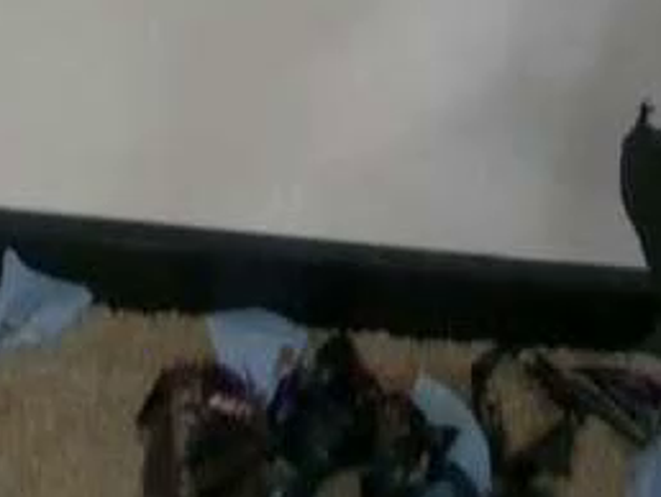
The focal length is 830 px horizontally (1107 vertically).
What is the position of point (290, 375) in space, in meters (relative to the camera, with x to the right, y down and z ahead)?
(-0.022, 0.049, 0.441)

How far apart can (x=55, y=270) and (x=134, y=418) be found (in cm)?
7.0

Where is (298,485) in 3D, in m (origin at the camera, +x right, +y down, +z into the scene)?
(-0.017, 0.086, 0.418)

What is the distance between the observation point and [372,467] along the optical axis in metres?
0.43

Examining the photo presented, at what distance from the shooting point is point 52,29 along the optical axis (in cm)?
34.0

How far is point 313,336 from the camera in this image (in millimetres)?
463

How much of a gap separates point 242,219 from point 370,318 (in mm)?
88

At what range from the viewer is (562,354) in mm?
493

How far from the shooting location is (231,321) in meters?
0.45

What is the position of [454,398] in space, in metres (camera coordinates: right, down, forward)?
(0.066, 0.060, 0.469)

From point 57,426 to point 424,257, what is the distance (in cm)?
20.0

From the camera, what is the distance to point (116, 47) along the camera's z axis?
350mm

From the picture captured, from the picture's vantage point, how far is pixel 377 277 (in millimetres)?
451

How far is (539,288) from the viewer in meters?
0.47

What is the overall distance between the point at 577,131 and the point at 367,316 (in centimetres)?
13.2

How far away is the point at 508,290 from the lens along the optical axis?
465 millimetres

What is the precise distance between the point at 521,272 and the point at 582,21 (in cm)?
12.6

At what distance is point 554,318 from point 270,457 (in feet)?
0.56
